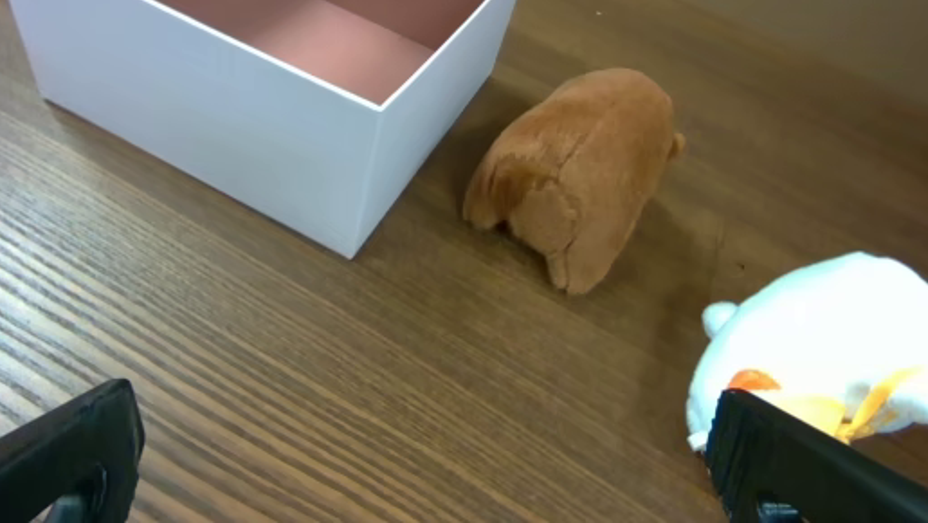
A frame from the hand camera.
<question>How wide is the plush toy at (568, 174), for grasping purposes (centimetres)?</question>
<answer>7.4cm</answer>
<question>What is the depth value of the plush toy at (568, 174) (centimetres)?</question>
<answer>25.3cm</answer>
